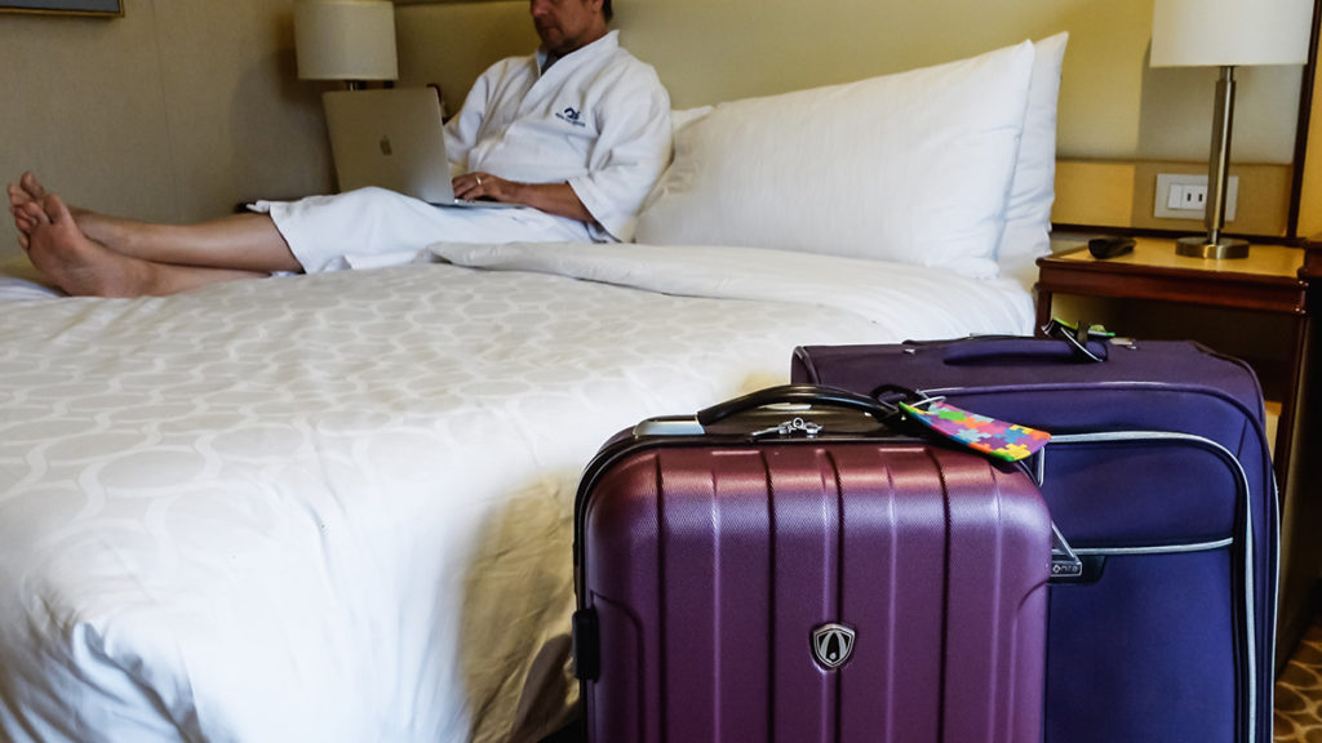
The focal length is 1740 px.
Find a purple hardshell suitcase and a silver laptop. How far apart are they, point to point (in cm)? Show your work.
Purple hardshell suitcase: pixel (808, 583), depth ~ 150.0 cm
Silver laptop: pixel (393, 143), depth ~ 262.9 cm
Offset in the image plane ~ 75.1 cm
Depth offset = 262.9 - 150.0 = 112.9 cm
Total distance = sqrt(offset in the image plane**2 + depth offset**2) = sqrt(75.1**2 + 112.9**2) = 135.6 cm
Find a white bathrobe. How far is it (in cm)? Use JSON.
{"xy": [511, 143], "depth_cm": 282.8}
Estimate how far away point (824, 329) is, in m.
1.994
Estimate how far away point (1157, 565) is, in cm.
168.7
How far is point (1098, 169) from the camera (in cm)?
245.4
